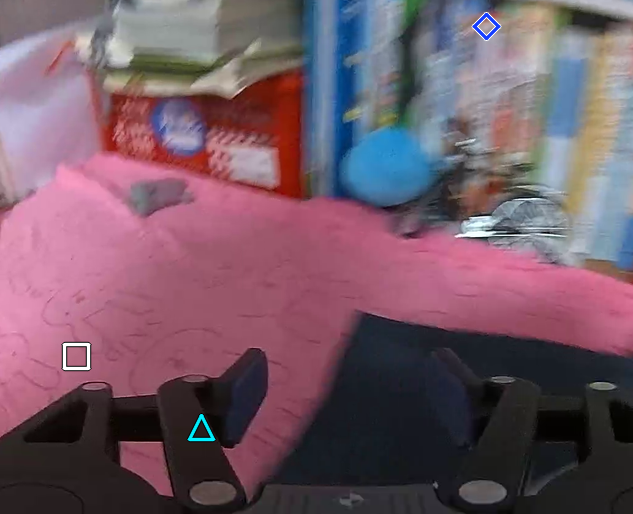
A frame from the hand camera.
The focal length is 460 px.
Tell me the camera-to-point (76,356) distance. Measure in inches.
11.6 inches

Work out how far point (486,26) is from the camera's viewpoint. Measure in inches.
13.0 inches

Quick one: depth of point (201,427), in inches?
3.0 inches

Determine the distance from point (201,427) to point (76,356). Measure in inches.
10.6 inches

